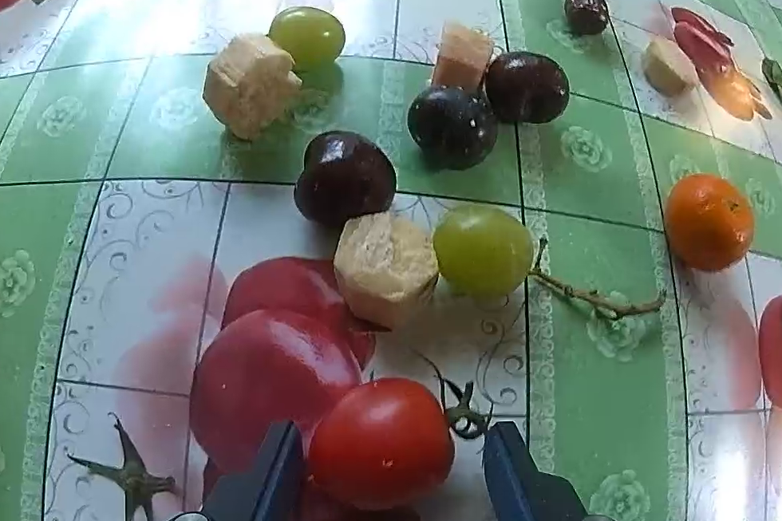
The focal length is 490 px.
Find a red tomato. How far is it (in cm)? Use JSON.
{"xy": [381, 450], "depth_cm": 10.6}
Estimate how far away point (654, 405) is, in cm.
14.4
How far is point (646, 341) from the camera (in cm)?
15.0
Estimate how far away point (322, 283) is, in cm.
14.2
